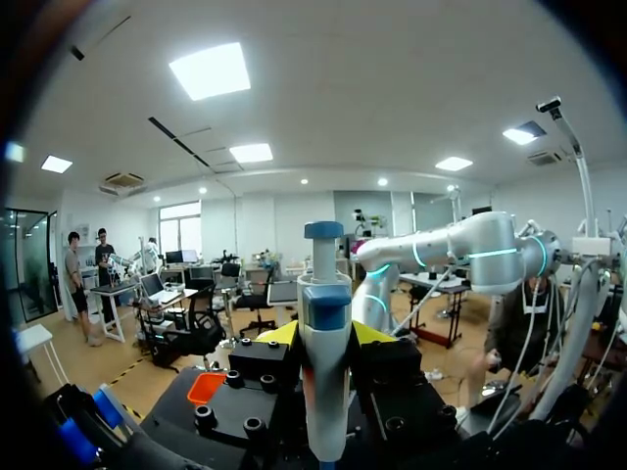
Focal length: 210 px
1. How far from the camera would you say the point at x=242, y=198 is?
15.1 feet.
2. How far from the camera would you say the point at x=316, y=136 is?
8.6 feet.
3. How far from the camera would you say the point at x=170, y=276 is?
13.6 feet.
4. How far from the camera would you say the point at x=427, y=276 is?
7.8 feet.
